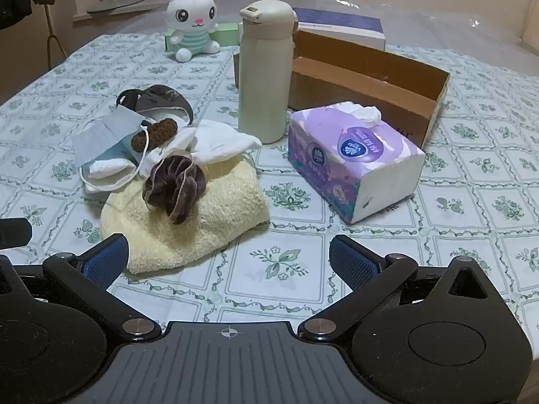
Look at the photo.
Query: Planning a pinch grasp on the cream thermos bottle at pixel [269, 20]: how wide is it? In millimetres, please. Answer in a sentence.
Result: Width-wise, the cream thermos bottle at pixel [269, 20] comes in at 64 millimetres.
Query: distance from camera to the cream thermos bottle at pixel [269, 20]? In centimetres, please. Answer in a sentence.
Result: From where the picture was taken, the cream thermos bottle at pixel [269, 20] is about 31.9 centimetres away.
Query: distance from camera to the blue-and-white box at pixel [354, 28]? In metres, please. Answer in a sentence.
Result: The depth of the blue-and-white box at pixel [354, 28] is 0.655 metres.
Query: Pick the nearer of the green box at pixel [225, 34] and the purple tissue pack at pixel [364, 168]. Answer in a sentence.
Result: Of the green box at pixel [225, 34] and the purple tissue pack at pixel [364, 168], nearest the camera position is the purple tissue pack.
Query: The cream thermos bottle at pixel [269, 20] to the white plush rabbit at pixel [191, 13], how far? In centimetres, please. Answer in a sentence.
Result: The straight-line distance between the cream thermos bottle at pixel [269, 20] and the white plush rabbit at pixel [191, 13] is 36.4 centimetres.
